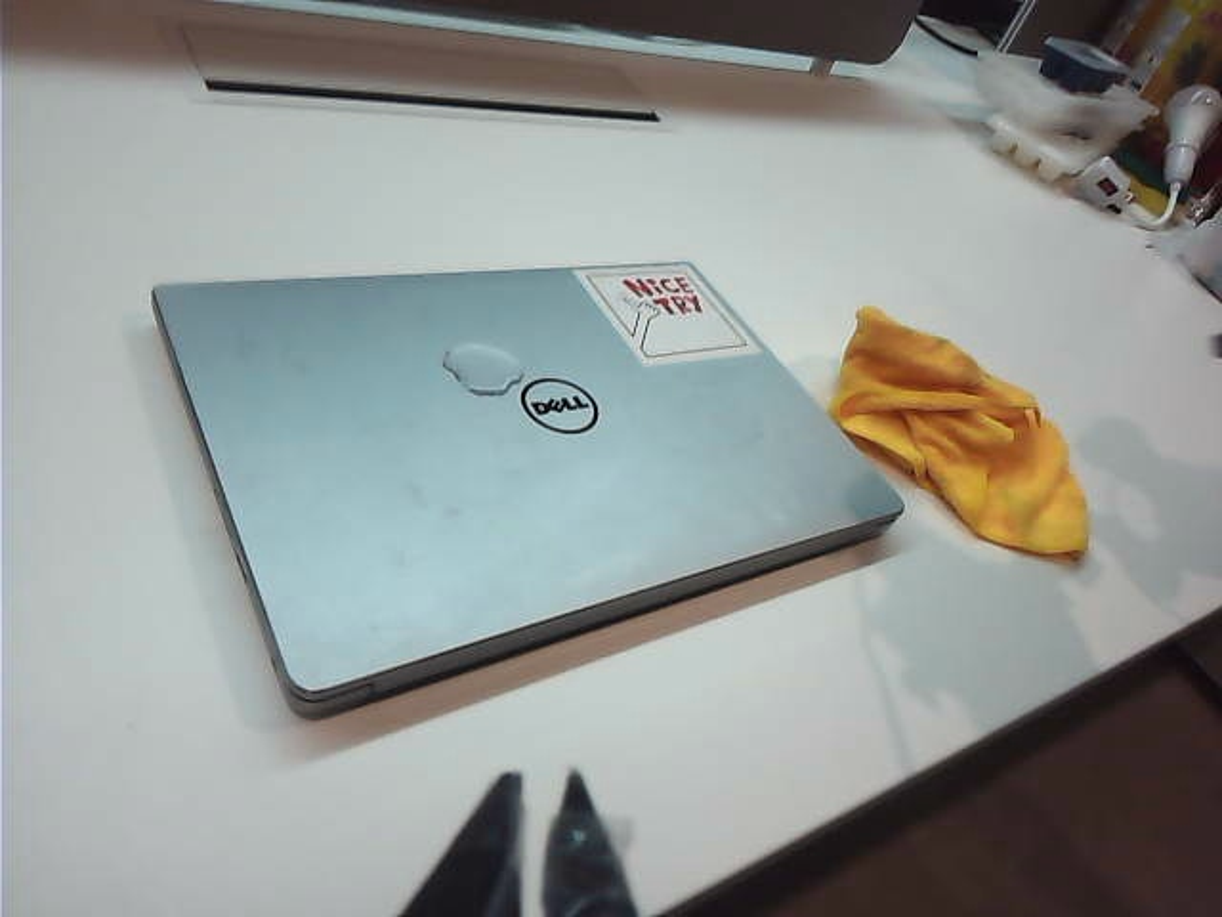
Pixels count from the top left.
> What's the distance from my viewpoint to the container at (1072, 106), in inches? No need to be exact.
38 in
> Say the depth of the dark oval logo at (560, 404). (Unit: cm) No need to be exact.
44 cm
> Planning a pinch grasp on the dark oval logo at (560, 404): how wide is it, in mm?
40 mm
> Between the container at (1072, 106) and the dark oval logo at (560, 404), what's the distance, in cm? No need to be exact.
84 cm
